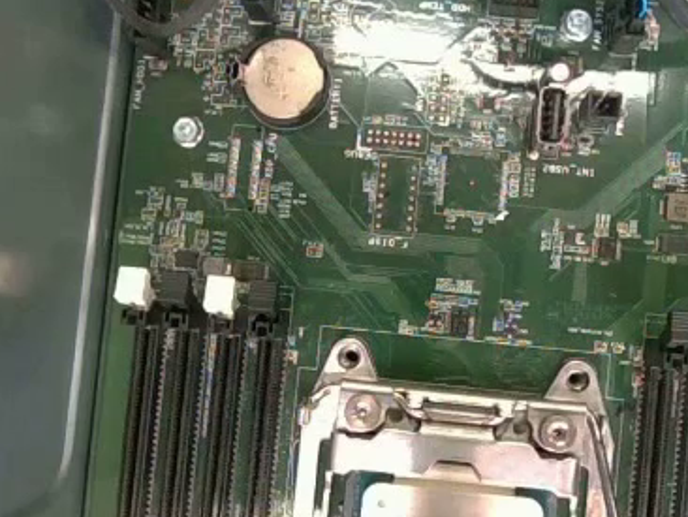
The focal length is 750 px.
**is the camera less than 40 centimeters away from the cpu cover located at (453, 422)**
Yep.

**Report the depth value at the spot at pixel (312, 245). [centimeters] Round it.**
About 19 centimeters.

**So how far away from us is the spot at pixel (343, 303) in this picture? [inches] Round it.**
About 7 inches.

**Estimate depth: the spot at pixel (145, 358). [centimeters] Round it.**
About 19 centimeters.

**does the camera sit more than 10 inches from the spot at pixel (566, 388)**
Nope.

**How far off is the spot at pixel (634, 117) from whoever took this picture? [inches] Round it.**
About 7 inches.

